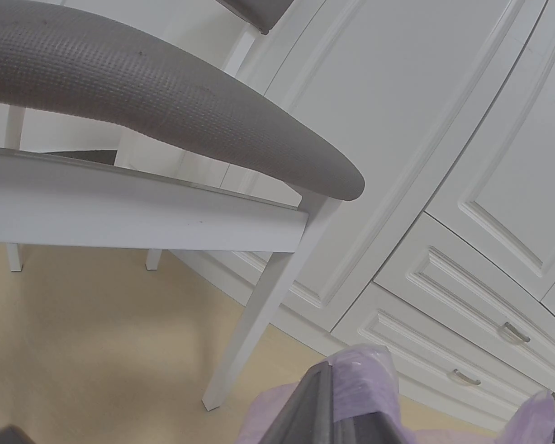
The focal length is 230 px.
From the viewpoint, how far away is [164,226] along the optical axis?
0.435ft

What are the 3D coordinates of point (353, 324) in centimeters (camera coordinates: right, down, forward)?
(17.2, 24.2, 49.8)

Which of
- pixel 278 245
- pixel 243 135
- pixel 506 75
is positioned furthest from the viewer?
pixel 506 75

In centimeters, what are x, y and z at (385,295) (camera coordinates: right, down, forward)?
(23.1, 15.9, 45.5)

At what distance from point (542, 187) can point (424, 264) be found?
31.5 cm

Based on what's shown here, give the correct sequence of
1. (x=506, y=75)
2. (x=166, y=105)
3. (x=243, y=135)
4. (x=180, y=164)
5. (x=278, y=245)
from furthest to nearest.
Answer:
(x=180, y=164)
(x=506, y=75)
(x=278, y=245)
(x=243, y=135)
(x=166, y=105)

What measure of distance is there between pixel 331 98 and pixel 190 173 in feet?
1.21

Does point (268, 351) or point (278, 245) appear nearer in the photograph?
point (278, 245)

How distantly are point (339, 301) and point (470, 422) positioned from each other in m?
0.67

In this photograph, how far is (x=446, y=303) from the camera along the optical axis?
1.318ft

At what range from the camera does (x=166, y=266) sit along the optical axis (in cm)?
61.4

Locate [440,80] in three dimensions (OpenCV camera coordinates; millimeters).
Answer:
(291, -281, 340)

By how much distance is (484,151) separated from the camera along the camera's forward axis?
331 millimetres

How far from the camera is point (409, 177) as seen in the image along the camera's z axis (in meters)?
0.40

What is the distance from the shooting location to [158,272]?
581 mm

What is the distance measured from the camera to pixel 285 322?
22.57 inches

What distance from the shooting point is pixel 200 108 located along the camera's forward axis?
8.8cm

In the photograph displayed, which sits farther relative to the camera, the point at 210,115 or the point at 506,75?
the point at 506,75

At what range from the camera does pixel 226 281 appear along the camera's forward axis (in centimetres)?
61.0

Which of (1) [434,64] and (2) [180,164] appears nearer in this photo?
(1) [434,64]

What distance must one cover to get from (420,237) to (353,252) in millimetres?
142

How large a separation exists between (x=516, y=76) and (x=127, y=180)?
620 mm

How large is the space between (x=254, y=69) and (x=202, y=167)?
24.8 cm
